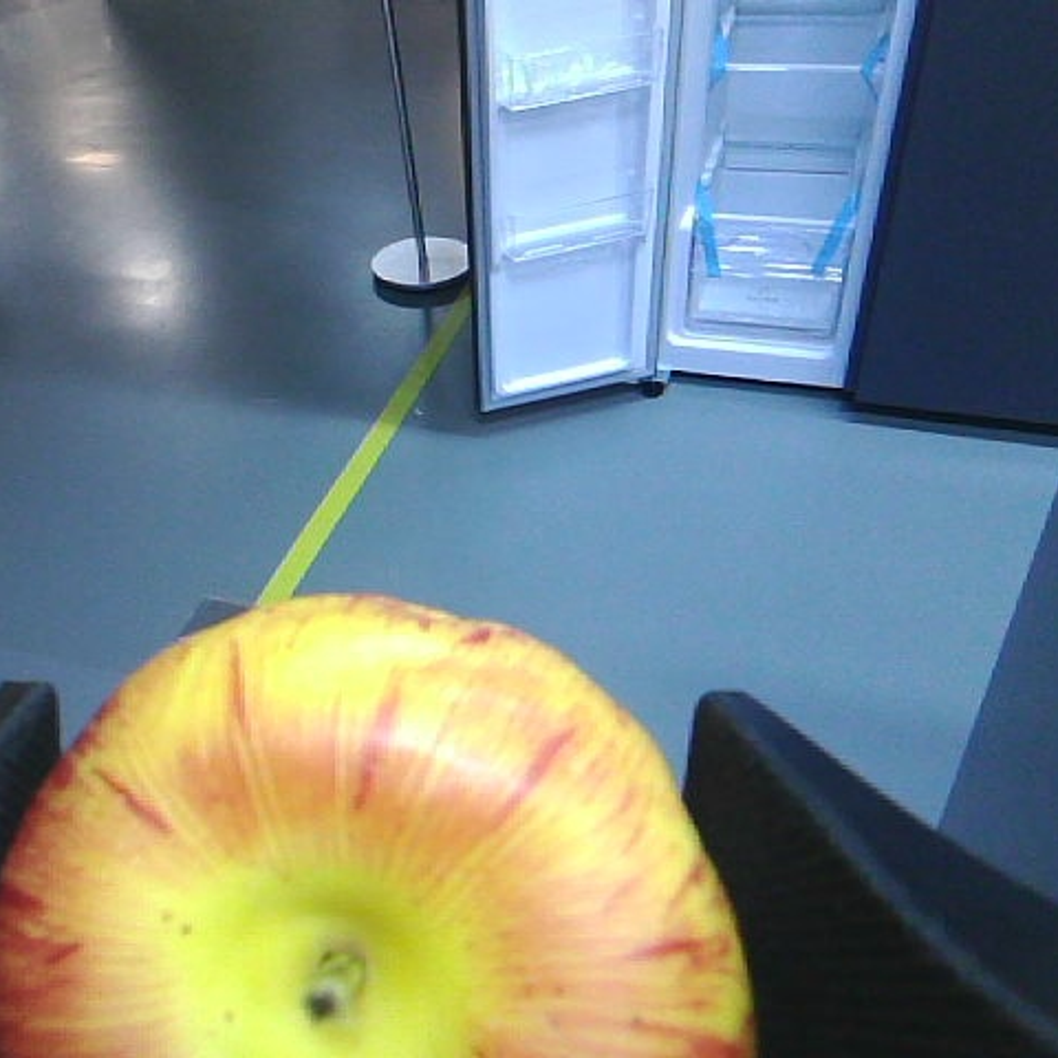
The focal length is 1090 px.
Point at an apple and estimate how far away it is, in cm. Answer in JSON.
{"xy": [362, 849], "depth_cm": 9.1}
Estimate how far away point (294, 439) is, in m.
2.30
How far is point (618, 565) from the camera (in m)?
1.88
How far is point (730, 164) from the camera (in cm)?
237.8
